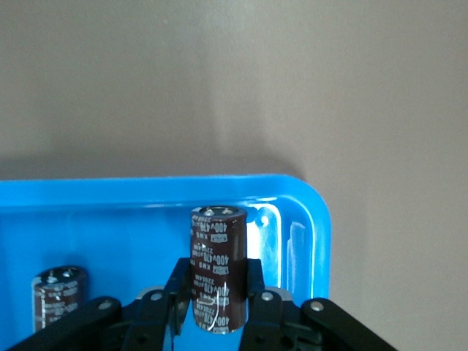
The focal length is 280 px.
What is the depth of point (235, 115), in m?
0.193
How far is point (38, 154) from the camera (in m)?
0.185
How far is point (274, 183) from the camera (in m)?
0.169
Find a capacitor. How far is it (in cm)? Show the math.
Pixel: (218, 233)
Opposite edges: (218, 205), (218, 333)
Size in pixels = 333 - 205 = 128 px
Real size ≈ 6.3 cm
Distance from the camera = focal length · real size / size in pixels = 280 · 6.3 / 128 = 13.8 cm
